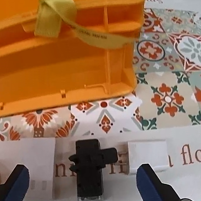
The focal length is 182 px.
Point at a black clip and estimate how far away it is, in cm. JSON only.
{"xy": [88, 170], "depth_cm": 18.7}
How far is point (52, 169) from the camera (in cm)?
19.9
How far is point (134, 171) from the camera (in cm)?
18.0
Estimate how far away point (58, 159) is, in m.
0.22
